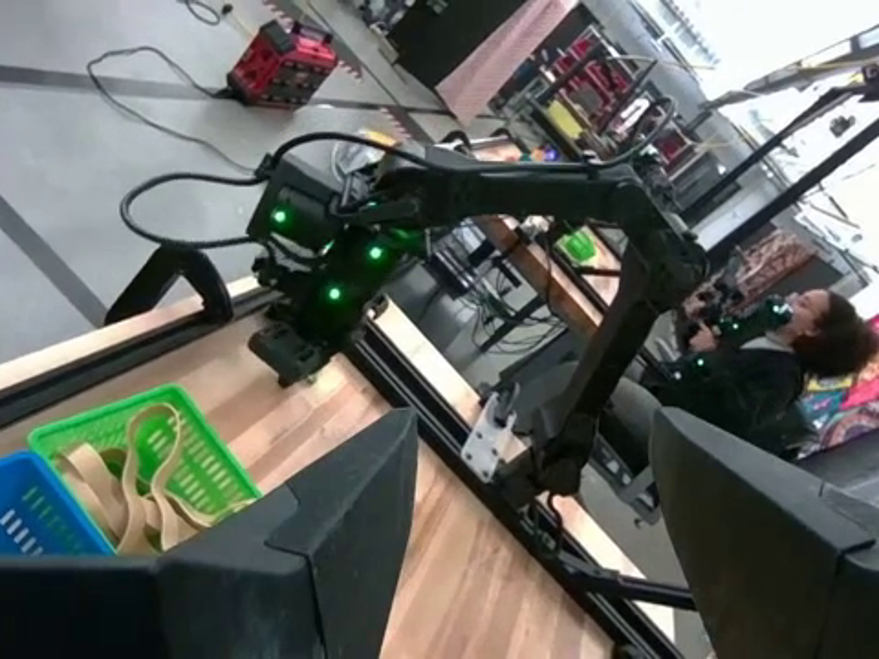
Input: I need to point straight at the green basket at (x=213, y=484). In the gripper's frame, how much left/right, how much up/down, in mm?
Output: Left 218 mm, then down 203 mm
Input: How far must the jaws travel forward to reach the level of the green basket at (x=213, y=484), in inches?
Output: 11.1 in
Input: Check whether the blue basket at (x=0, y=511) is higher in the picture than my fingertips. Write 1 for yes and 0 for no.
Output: 0
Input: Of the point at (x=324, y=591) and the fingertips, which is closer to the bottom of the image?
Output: The point at (x=324, y=591)
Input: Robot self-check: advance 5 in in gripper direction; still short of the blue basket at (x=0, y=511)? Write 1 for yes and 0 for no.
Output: 1
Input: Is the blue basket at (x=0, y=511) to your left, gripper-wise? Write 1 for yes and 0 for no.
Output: 1
